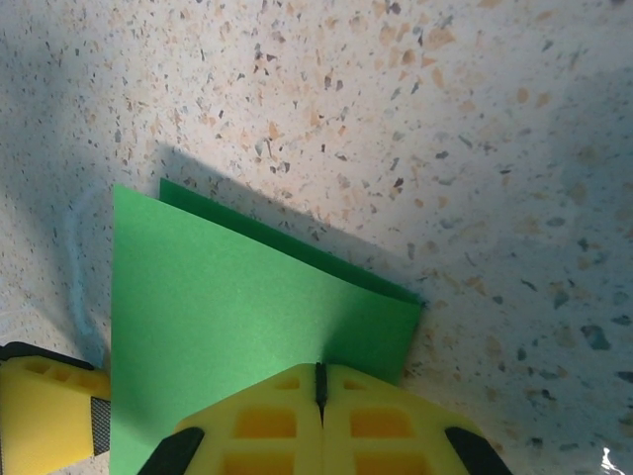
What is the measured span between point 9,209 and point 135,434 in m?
0.167

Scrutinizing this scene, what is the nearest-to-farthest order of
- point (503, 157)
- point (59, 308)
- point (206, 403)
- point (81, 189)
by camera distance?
point (503, 157) → point (206, 403) → point (81, 189) → point (59, 308)

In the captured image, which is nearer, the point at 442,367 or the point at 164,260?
the point at 442,367

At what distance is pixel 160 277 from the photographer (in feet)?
0.407

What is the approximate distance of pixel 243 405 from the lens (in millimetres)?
71

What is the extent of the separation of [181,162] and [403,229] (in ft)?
0.253

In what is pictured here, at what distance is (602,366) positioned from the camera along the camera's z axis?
0.066m

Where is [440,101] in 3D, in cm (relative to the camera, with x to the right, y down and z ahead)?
(2.3, -2.7, 7.3)

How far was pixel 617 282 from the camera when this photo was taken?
63 millimetres

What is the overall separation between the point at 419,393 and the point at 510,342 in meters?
0.025

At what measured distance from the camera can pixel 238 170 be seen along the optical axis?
10.9cm

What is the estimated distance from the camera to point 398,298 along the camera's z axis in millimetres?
87

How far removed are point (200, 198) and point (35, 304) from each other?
187 millimetres

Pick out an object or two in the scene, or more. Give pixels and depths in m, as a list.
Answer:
- paper (228, 308): 0.111 m

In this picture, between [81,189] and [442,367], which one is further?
[81,189]

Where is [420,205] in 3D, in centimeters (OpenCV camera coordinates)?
(2.1, -0.7, 8.0)

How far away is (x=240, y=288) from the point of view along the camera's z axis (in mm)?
108

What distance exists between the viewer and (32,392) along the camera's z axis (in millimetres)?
165
